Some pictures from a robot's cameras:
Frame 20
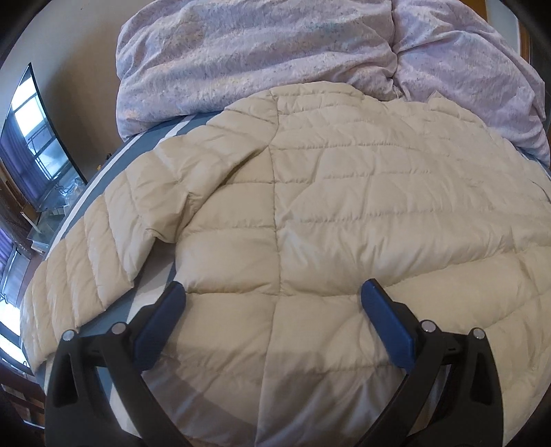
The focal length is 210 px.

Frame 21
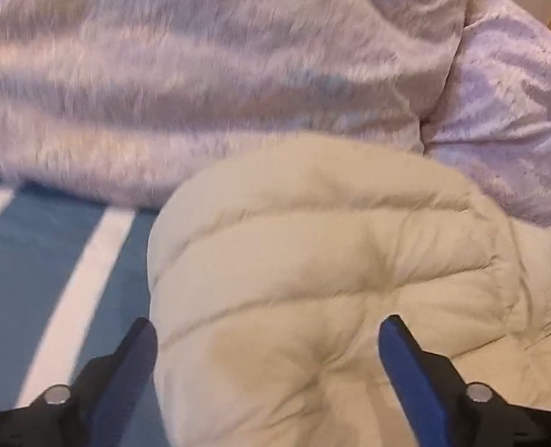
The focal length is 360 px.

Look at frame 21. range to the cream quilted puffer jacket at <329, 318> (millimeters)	152
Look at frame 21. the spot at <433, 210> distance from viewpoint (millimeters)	214
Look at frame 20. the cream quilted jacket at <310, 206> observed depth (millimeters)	142
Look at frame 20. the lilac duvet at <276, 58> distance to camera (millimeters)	293
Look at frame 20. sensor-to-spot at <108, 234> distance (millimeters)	162
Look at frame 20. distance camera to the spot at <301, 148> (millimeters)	192
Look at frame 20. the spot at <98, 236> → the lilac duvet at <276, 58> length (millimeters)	384
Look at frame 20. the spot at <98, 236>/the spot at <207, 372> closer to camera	spot at <207, 372>
